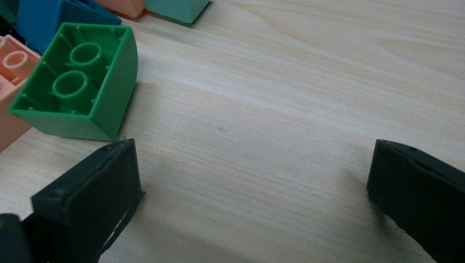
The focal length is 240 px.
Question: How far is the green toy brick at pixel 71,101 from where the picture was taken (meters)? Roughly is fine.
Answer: 0.09 meters

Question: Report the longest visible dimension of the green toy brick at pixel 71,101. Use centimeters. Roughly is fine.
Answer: 5 centimeters

